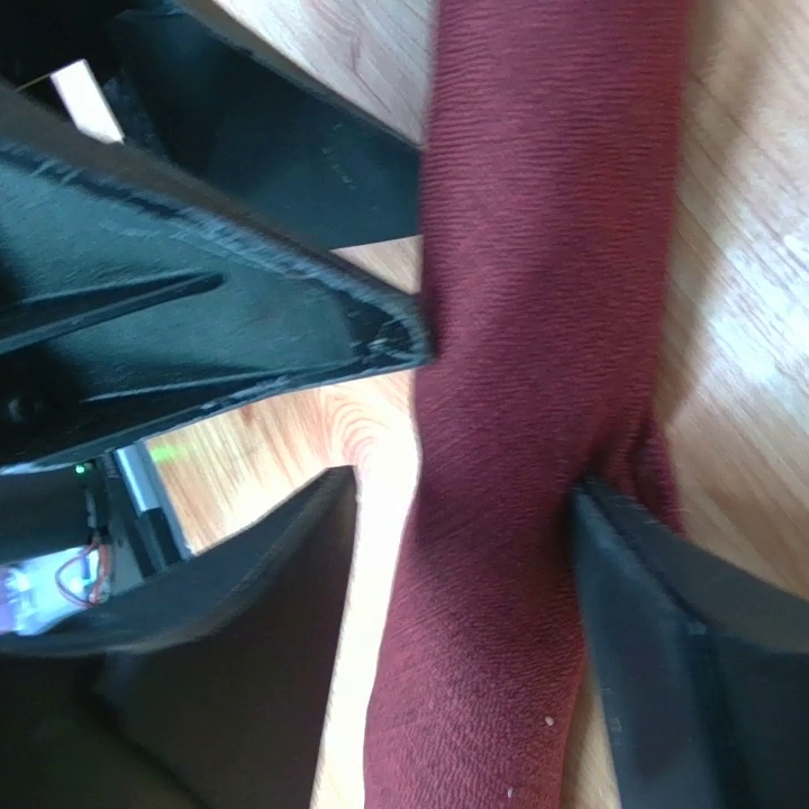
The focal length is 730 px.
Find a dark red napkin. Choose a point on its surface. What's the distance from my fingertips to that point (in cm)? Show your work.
Where the fingertips would meet: at (468, 485), depth ≈ 14.9 cm
Dark red napkin: at (548, 178), depth ≈ 12.1 cm
Forward = object depth - fingertip depth = 12.1 - 14.9 = -2.8 cm
Right of the fingertips ≈ 1.3 cm
Down from the fingertips ≈ -5.4 cm
Straight-line distance = √(forward² + right² + down²) = √((-2.8)² + 1.3² + (-5.4)²) = 6.2 cm
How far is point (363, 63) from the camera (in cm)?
19.8
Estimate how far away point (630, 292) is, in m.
0.128
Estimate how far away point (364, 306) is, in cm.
12.4
